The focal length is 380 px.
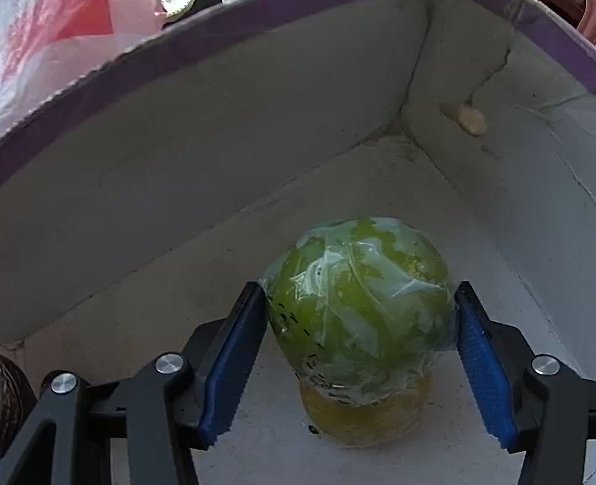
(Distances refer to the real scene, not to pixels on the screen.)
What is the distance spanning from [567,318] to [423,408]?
0.086m

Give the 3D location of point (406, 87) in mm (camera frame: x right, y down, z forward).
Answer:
(52, -76, 170)

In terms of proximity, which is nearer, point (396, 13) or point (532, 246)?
point (396, 13)

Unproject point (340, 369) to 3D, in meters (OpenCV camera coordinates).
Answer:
(0.011, 0.035, 0.098)

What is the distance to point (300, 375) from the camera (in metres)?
0.111

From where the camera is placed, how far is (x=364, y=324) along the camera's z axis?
95mm

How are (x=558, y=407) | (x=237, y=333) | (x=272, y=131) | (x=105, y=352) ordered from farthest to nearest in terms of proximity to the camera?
(x=105, y=352), (x=272, y=131), (x=237, y=333), (x=558, y=407)

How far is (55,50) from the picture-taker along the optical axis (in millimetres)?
102

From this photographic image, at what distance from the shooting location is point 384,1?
10.8cm

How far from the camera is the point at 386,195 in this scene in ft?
0.643

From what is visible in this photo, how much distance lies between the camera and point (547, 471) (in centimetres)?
4.5

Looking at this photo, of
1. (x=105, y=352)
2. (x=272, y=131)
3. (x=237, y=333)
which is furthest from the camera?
(x=105, y=352)

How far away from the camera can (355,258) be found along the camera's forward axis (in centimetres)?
10.0

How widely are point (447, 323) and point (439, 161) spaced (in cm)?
12.0

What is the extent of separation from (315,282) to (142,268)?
0.135 metres

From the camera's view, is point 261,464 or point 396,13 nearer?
point 396,13

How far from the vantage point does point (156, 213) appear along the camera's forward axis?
164mm

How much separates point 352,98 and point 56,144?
123 mm

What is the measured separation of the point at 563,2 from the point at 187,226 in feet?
4.330

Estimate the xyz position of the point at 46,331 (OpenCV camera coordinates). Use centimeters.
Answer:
(-15.7, 5.9, 19.3)

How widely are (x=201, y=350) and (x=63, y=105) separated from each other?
0.267 feet

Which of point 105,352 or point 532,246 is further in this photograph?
point 105,352

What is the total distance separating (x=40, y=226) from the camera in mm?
127
